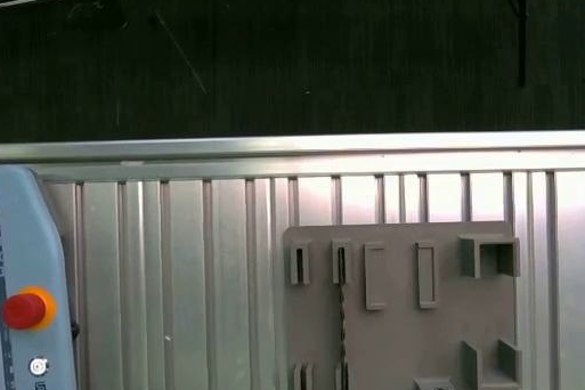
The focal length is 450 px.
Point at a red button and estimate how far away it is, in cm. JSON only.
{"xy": [23, 310], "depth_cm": 36.0}
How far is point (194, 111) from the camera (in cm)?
124.6
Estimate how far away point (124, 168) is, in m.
0.415
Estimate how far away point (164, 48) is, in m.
1.244
